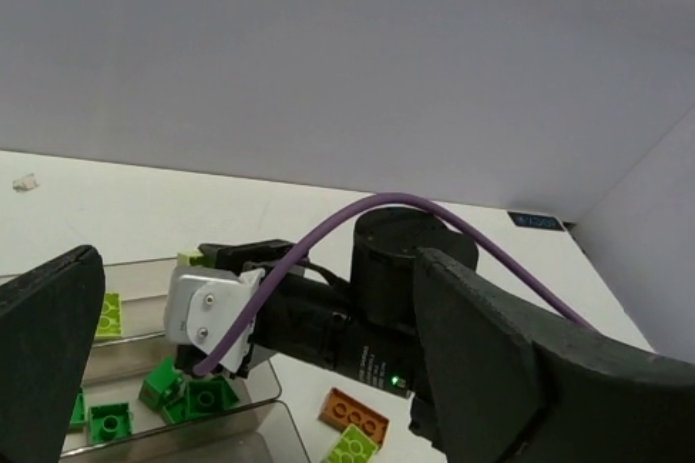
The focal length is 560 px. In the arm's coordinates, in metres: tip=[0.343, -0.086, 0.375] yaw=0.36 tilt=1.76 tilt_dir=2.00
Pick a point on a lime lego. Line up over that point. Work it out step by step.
Lime lego: pixel (351, 455)
Going straight down, the gripper lands: below the image
Offset right in the image ~ 0.195 m
Offset up in the image ~ 0.135 m
Image right, in the arm's axes = (cos(yaw), sin(yaw)) = (cos(0.36), sin(0.36)) = (0.936, 0.352)
Image up, in the arm's axes = (-sin(yaw), cos(yaw)) = (-0.352, 0.936)
Move = offset right * image right + offset up * image up = 0.195 * (0.936, 0.352) + 0.135 * (-0.352, 0.936) = (0.135, 0.195) m
New position = tip + move = (0.343, -0.086) + (0.135, 0.195) = (0.478, 0.109) m
Length of the move = sqrt(0.135**2 + 0.195**2) = 0.237 m
Lined up to begin with (within 0.02 m)? 0.237 >= 0.02, so no
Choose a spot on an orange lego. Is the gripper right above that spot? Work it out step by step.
Orange lego: pixel (355, 412)
Going straight down, the gripper lands: below the image
Offset right in the image ~ 0.207 m
Offset up in the image ~ 0.182 m
Image right, in the arm's axes = (cos(yaw), sin(yaw)) = (cos(0.36), sin(0.36)) = (0.936, 0.352)
Image up, in the arm's axes = (-sin(yaw), cos(yaw)) = (-0.352, 0.936)
Move = offset right * image right + offset up * image up = 0.207 * (0.936, 0.352) + 0.182 * (-0.352, 0.936) = (0.130, 0.243) m
New position = tip + move = (0.343, -0.086) + (0.130, 0.243) = (0.473, 0.157) m
Length of the move = sqrt(0.130**2 + 0.243**2) = 0.276 m
Lined up (within 0.02 m)? 0.276 >= 0.02, so no
